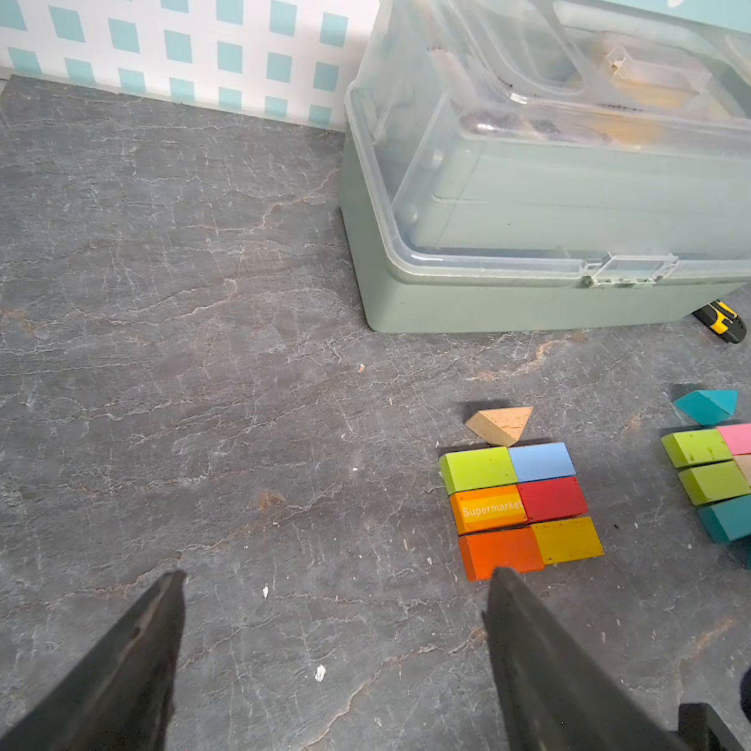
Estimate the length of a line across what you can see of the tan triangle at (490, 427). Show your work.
Actual span ≈ 4.7 cm
Edge pixels: (469, 429), (525, 426)
Span in the image = √((525 - 469)² + (429 - 426)²) = 56 px
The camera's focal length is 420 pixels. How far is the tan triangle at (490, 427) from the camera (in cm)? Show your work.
Depth = focal length × actual span / span in the image = 420 × 4.7 / 56 = 35.2 cm
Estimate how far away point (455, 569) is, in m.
0.329
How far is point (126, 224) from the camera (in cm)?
41.7
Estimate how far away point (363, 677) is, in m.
0.283
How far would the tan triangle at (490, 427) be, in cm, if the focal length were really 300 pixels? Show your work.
Depth = focal length × actual span / span in the image = 300 × 4.7 / 56 = 25.2 cm
